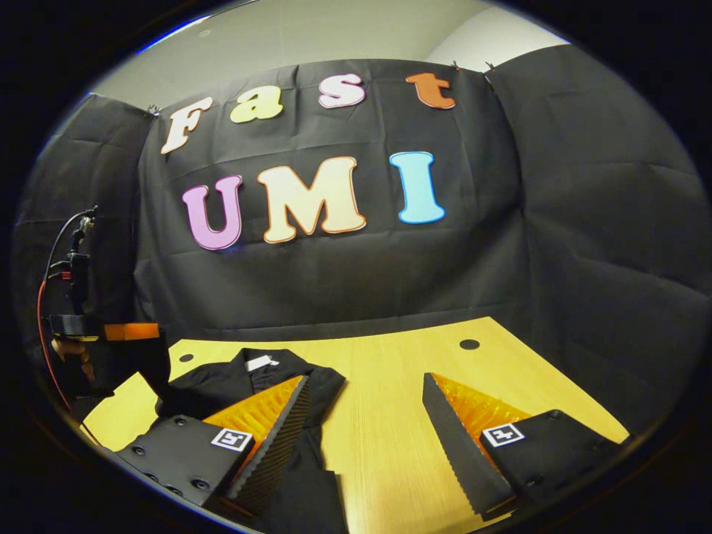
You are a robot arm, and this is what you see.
**So how far away from us is pixel (x=222, y=339) in this picture?
(A) 88.2cm
(B) 527.2cm
(C) 160.1cm
(D) 290.5cm**
(A)

**More than 44cm between the camera and pixel (x=365, y=256)?
(A) No
(B) Yes**
(B)

**Range to pixel (x=423, y=254)?
(A) 43.8cm
(B) 82.8cm**
(B)

**Quick check: how far is pixel (x=256, y=144) from pixel (x=165, y=252)?
(A) 19.6cm
(B) 35.3cm
(C) 63.5cm**
(C)

**camera to pixel (x=165, y=252) distance pls
(A) 41.0cm
(B) 164.0cm
(C) 82.0cm**
(C)

**If I'm looking through this camera, how far away is pixel (x=217, y=205)?
(A) 27.8cm
(B) 47.4cm
(C) 137.5cm
(D) 80.7cm**
(D)

